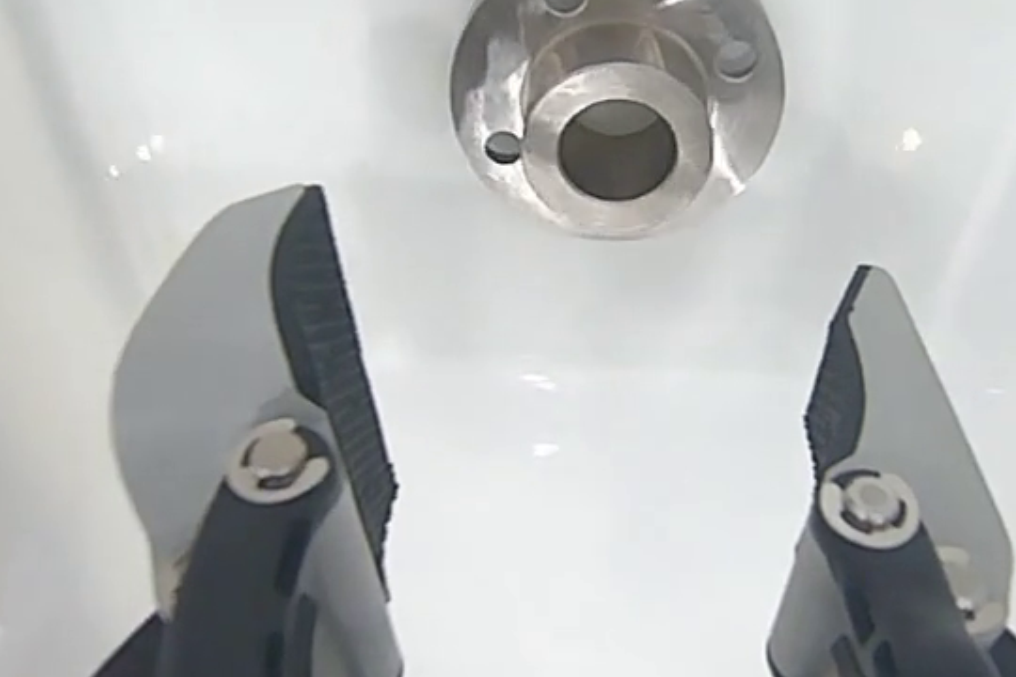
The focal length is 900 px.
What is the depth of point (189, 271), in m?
0.11
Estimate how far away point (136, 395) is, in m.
0.10
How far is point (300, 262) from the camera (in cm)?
11.5
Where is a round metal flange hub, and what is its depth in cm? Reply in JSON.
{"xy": [614, 66], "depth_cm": 13.0}
